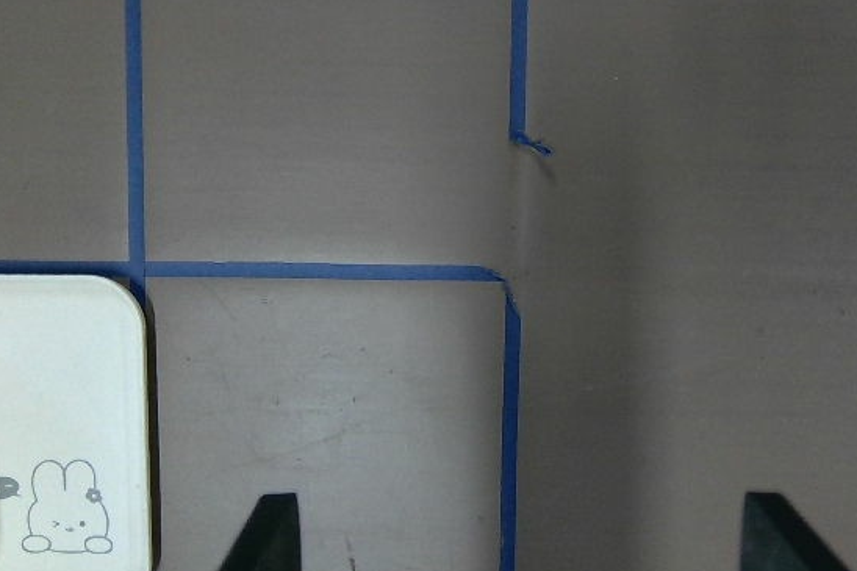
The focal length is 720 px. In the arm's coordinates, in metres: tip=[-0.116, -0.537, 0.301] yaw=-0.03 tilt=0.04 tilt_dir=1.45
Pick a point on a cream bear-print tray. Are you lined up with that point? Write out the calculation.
Cream bear-print tray: pixel (58, 509)
Where the gripper would land: (489, 304)
Error right in the picture ≈ -0.282 m
Error up in the picture ≈ -0.133 m
Picture right, in the arm's axes = (cos(yaw), sin(yaw)) = (cos(-0.03), sin(-0.03)) = (1.000, -0.030)
Picture up, in the arm's axes = (-sin(yaw), cos(yaw)) = (0.030, 1.000)
Move = error right × picture right + error up × picture up = -0.282 × (1.000, -0.030) + (-0.133) × (0.030, 1.000) = (-0.286, -0.125) m
Target = tip + move = (-0.116, -0.537) + (-0.286, -0.125) = (-0.402, -0.662) m
Distance to move = √((-0.286)² + (-0.125)²) = 0.312 m
Lined up (within 0.02 m)? 0.312 ≥ 0.02, so no
